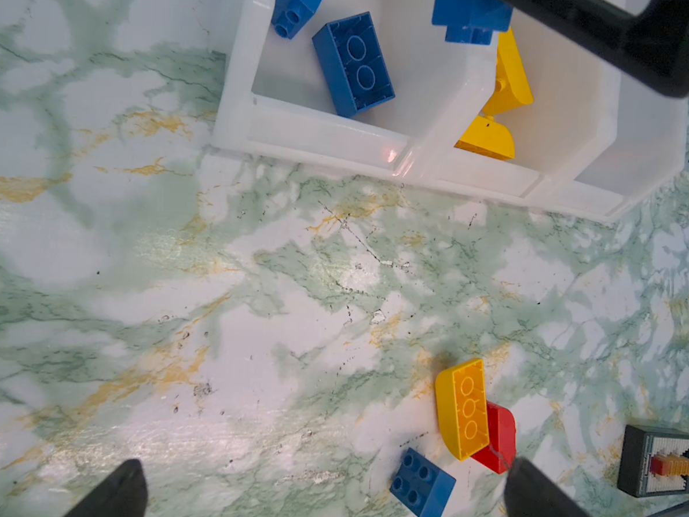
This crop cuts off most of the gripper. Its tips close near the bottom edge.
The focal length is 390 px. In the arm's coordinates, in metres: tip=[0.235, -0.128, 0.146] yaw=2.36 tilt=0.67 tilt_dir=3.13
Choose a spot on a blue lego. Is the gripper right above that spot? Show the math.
Blue lego: at (347, 47)
Where the gripper would land: (196, 350)
Offset right in the picture ≈ 0.079 m
Offset up in the picture ≈ 0.160 m
Picture right, in the arm's axes = (cos(yaw), sin(yaw)) = (cos(2.36), sin(2.36)) = (-0.710, 0.704)
Picture up, in the arm's axes = (-sin(yaw), cos(yaw)) = (-0.704, -0.710)
Move = offset right × picture right + offset up × picture up = 0.079 × (-0.710, 0.704) + 0.160 × (-0.704, -0.710) = (-0.169, -0.058) m
Goal = tip + move = (0.235, -0.128) + (-0.169, -0.058) = (0.066, -0.186) m
Length of the move = √((-0.169)² + (-0.058)²) = 0.179 m
Lined up (within 0.02 m)? 0.179 ≥ 0.02, so no
